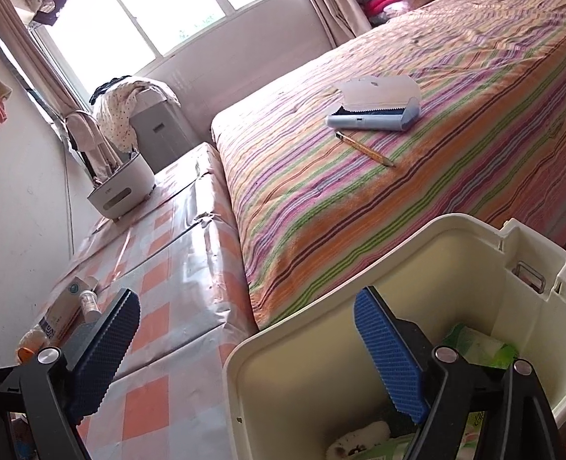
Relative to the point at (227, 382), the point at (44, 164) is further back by 94.2 centimetres.
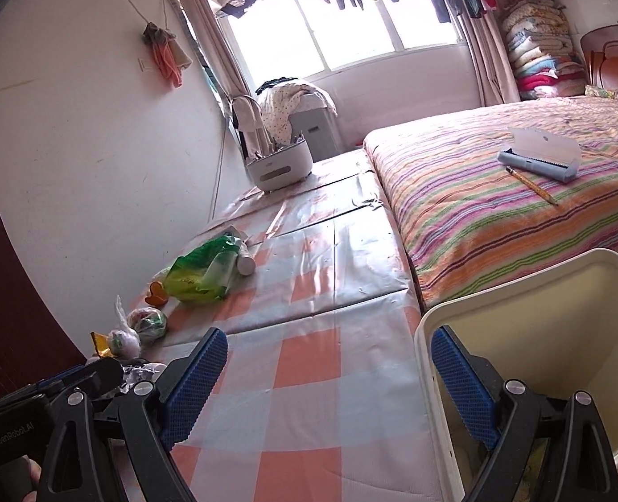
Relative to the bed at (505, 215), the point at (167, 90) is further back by 80.1 centimetres.
